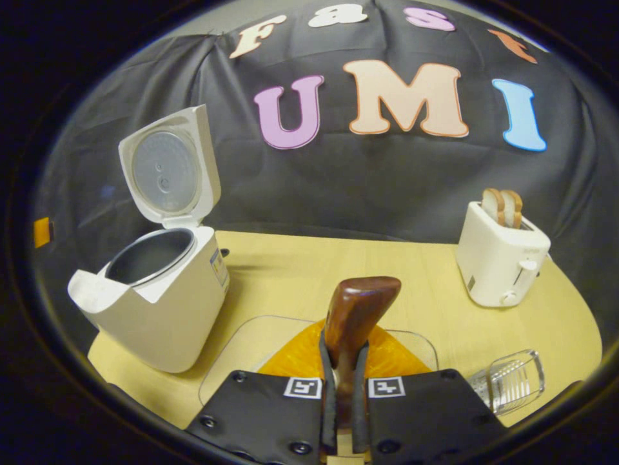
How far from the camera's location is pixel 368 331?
0.280 ft

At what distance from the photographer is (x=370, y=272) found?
0.442 m

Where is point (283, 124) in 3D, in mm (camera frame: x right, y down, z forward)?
(-105, -416, 624)

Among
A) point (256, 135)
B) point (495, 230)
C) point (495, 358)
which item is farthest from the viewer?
point (256, 135)

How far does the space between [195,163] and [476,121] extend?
0.722m

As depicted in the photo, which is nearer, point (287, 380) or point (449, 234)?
point (287, 380)

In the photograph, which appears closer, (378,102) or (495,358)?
(495,358)

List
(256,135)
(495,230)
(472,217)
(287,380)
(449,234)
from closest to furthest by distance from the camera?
(287,380)
(495,230)
(472,217)
(449,234)
(256,135)

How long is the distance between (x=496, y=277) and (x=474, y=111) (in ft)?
1.804

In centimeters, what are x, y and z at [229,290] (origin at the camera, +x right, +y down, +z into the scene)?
(-18.4, 14.5, 42.8)

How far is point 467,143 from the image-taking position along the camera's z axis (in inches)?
16.55

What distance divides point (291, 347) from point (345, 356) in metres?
0.030

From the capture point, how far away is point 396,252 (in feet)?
1.666

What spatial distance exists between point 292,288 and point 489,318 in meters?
0.403

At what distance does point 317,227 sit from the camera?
0.748 m

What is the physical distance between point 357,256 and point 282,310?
0.816 ft

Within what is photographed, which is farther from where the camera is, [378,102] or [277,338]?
[378,102]

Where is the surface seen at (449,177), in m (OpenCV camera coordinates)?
(0.403, -0.192, 0.492)

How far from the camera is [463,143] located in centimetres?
42.7

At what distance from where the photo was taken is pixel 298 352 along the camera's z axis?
0.092 meters

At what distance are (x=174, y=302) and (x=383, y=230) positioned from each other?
623mm

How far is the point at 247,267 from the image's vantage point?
0.517 meters

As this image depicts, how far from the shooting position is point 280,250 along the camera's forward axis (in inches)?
22.99
